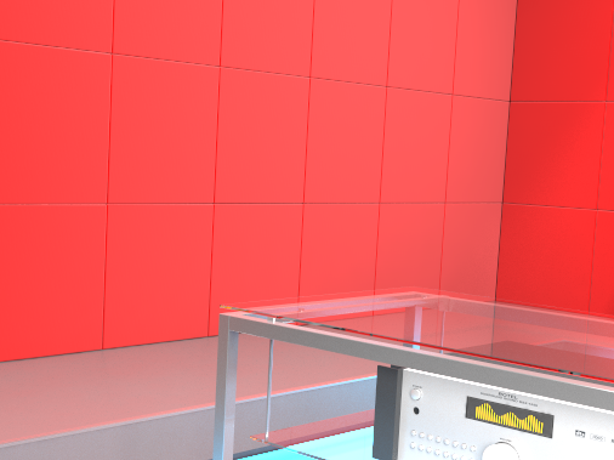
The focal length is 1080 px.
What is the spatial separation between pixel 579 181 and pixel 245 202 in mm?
1877

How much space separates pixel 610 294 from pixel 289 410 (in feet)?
8.00

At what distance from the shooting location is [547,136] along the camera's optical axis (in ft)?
17.4

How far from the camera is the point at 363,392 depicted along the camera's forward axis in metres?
3.43

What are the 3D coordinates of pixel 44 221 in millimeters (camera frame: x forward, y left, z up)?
(3409, 844, 28)

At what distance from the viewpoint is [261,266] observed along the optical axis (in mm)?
4193

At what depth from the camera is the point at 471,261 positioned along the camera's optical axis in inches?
209

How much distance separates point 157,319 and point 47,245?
56 centimetres

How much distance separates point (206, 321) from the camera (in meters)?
4.00

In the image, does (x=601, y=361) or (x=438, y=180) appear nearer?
(x=601, y=361)

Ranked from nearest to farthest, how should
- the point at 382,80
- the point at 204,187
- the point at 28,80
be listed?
1. the point at 28,80
2. the point at 204,187
3. the point at 382,80

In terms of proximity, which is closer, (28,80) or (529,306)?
(529,306)

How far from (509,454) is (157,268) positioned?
2.46 m

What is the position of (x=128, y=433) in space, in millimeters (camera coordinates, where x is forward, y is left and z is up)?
(2702, 456, -520)

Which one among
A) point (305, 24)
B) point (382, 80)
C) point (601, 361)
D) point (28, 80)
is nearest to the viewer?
point (601, 361)

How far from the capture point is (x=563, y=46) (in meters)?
5.25

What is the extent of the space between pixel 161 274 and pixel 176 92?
2.12 feet

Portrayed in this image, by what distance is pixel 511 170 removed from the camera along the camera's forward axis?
17.8ft

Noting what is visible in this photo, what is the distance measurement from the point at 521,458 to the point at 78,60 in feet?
7.86

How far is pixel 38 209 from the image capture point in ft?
11.1

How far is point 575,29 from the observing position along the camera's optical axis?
5.21 meters

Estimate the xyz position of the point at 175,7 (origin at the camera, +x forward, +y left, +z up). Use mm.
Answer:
(3753, 460, 772)

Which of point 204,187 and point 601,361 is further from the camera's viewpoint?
point 204,187
